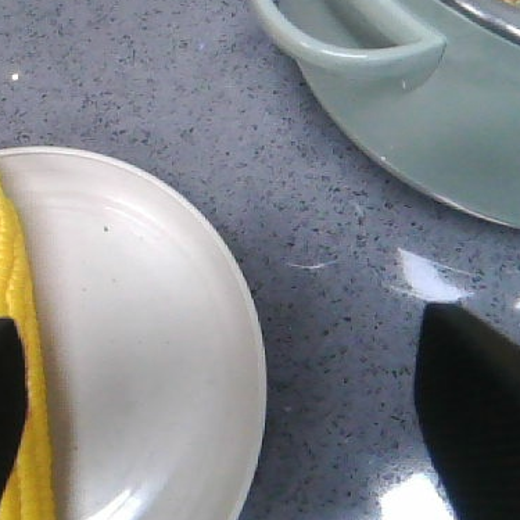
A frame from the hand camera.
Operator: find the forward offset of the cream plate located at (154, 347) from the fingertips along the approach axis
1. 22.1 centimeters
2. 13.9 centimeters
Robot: 2.
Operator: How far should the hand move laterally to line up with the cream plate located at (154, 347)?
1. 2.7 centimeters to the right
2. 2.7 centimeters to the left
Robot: 2.
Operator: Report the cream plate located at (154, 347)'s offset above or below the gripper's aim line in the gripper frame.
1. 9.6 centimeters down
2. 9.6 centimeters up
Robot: 1.
